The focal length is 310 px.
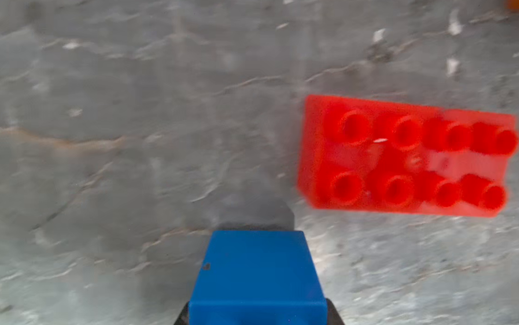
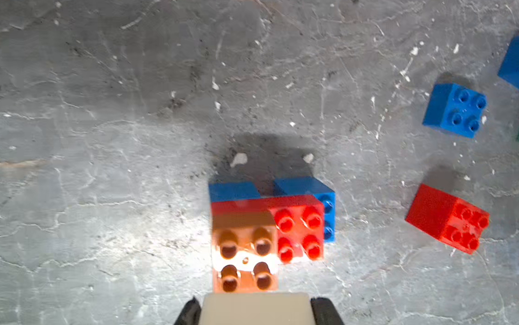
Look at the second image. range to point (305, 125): 226 millimetres.
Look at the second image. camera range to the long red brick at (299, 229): 176 millimetres.
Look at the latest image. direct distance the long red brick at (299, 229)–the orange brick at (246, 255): 41 millimetres.
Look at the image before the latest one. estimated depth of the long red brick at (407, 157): 94 millimetres.
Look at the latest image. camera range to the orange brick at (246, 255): 148 millimetres.
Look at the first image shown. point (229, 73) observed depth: 100 millimetres.
